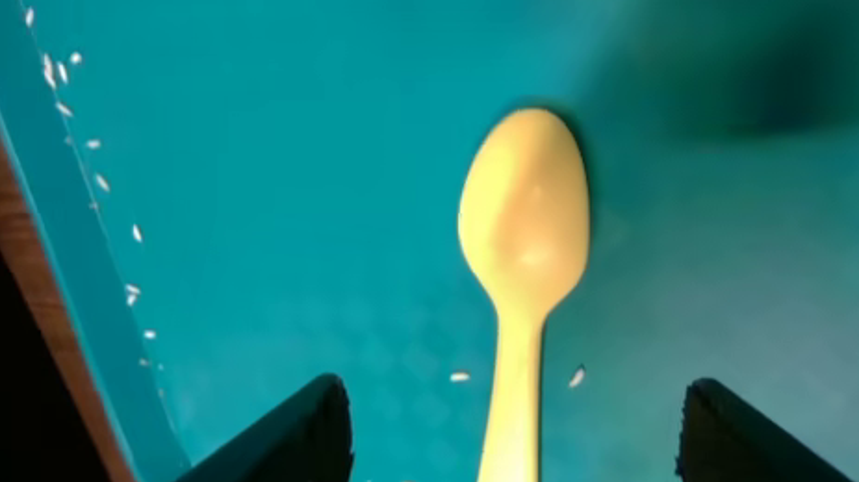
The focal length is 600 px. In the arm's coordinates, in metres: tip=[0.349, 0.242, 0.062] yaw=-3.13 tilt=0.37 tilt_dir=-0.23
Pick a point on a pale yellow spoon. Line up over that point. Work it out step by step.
Pale yellow spoon: pixel (525, 199)
Spot straight below the gripper: (607, 246)
Offset right in the picture ≈ -0.018 m
Offset up in the picture ≈ 0.014 m
Picture right, in the arm's axes = (cos(yaw), sin(yaw)) = (cos(-3.13), sin(-3.13)) = (-1.000, -0.012)
Picture up, in the arm's axes = (-sin(yaw), cos(yaw)) = (0.012, -1.000)
Move = offset right × picture right + offset up × picture up = -0.018 × (-1.000, -0.012) + 0.014 × (0.012, -1.000) = (0.018, -0.014) m
New position = tip + move = (0.349, 0.242) + (0.018, -0.014) = (0.367, 0.228) m
Distance to move = √(0.018² + (-0.014)²) = 0.023 m
Lined up already (within 0.02 m)? 0.023 ≥ 0.02, so no
